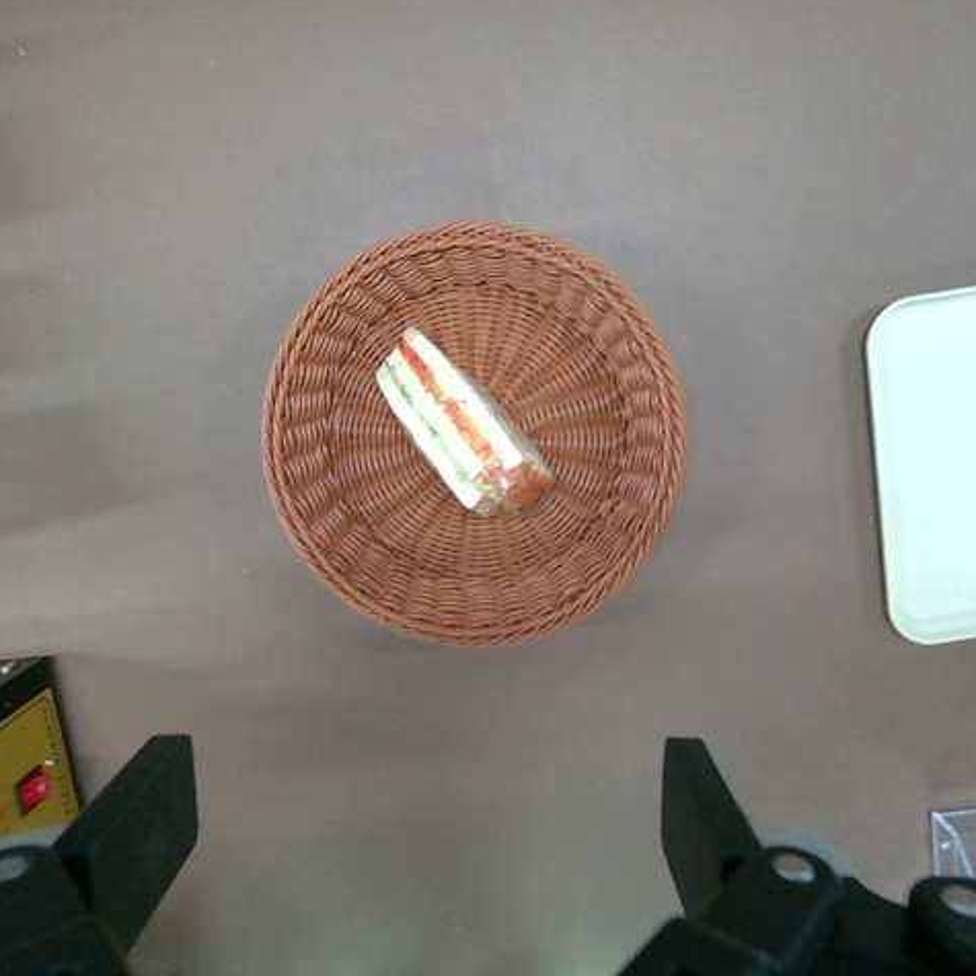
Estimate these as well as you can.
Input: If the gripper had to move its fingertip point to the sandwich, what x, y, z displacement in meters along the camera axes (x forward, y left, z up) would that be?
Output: (0.342, 0.009, 0.098)
